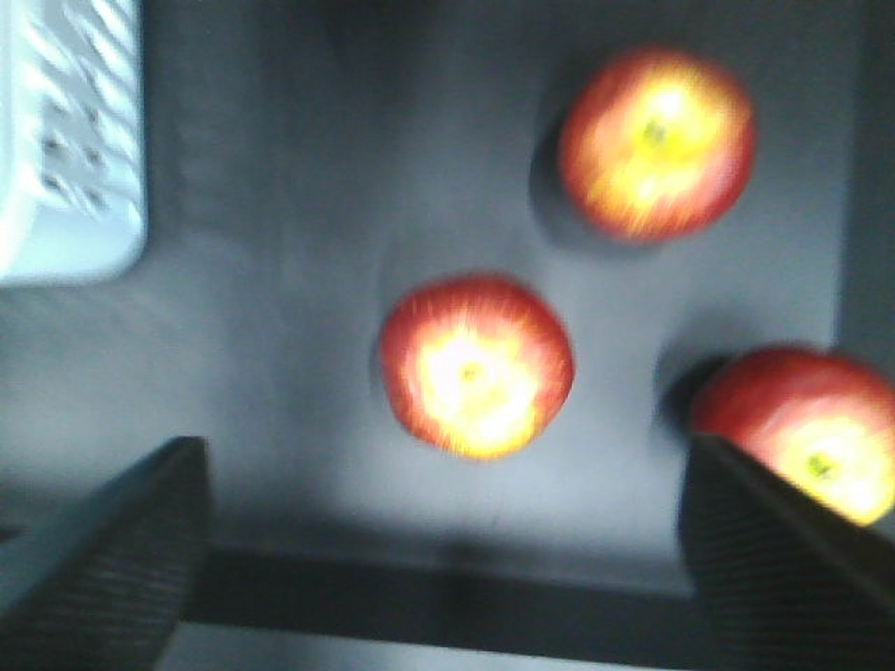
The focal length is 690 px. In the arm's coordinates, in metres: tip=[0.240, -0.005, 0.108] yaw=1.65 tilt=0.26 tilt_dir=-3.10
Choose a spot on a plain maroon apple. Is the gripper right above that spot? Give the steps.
Plain maroon apple: at (477, 359)
Where the gripper would land: (436, 362)
Gap right in the picture ≈ 0.014 m
Gap up in the picture ≈ 0.002 m
Picture right, in the arm's axes = (cos(yaw), sin(yaw)) = (cos(1.65), sin(1.65)) = (-0.079, 0.997)
Picture up, in the arm's axes = (-sin(yaw), cos(yaw)) = (-0.997, -0.079)
Move = gap right × picture right + gap up × picture up = 0.014 × (-0.079, 0.997) + 0.002 × (-0.997, -0.079) = (-0.003, 0.014) m
Target = tip + move = (0.240, -0.005) + (-0.003, 0.014) = (0.237, 0.009) m
Length of the move = √((-0.003)² + 0.014²) = 0.014 m
Lined up (within 0.02 m)? 0.014 < 0.02, so yes
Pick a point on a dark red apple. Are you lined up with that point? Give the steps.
Dark red apple: at (657, 140)
Where the gripper would land: (436, 362)
Gap right in the picture ≈ 0.079 m
Gap up in the picture ≈ 0.084 m
Picture right, in the arm's axes = (cos(yaw), sin(yaw)) = (cos(1.65), sin(1.65)) = (-0.079, 0.997)
Picture up, in the arm's axes = (-sin(yaw), cos(yaw)) = (-0.997, -0.079)
Move = gap right × picture right + gap up × picture up = 0.079 × (-0.079, 0.997) + 0.084 × (-0.997, -0.079) = (-0.090, 0.072) m
Target = tip + move = (0.240, -0.005) + (-0.090, 0.072) = (0.150, 0.067) m
Length of the move = √((-0.090)² + 0.072²) = 0.115 m
Lined up (within 0.02 m)? 0.115 ≥ 0.02, so no
